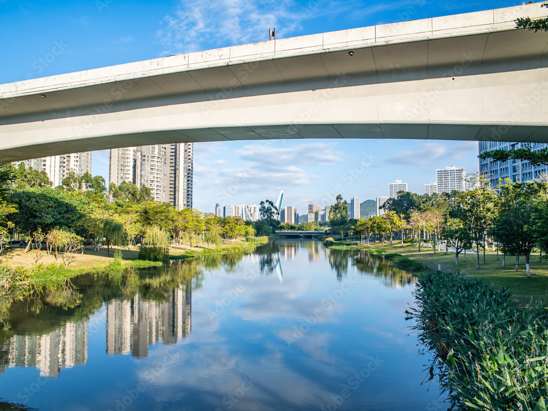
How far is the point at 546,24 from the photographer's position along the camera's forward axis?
18.8 ft

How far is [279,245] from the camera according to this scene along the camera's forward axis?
70.7 metres

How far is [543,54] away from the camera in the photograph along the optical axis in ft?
22.5

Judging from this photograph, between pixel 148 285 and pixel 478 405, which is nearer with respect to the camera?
pixel 478 405

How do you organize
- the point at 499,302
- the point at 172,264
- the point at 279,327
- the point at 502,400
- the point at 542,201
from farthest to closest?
the point at 172,264, the point at 542,201, the point at 279,327, the point at 499,302, the point at 502,400

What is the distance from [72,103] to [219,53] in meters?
4.86

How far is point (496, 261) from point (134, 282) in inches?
948

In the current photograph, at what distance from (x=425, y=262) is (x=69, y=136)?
2823 centimetres

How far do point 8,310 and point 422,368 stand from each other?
1376 centimetres

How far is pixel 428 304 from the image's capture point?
9.84 meters

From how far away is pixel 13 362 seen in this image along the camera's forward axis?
812 centimetres

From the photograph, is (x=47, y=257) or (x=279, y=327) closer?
(x=279, y=327)

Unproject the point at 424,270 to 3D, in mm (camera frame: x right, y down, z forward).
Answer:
(10815, 4661, 25302)

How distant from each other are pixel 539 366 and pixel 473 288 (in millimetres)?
5487

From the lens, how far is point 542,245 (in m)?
11.1

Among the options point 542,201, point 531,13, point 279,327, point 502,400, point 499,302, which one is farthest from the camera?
point 542,201

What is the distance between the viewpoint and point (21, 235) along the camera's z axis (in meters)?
26.1

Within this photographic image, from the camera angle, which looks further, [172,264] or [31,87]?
[172,264]

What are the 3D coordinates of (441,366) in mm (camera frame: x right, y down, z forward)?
(4026, 3872, 8486)

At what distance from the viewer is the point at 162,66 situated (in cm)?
853

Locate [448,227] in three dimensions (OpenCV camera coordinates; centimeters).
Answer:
(1723, 222, 3480)

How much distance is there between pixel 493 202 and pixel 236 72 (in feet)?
70.5

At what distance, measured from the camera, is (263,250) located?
55.1 m
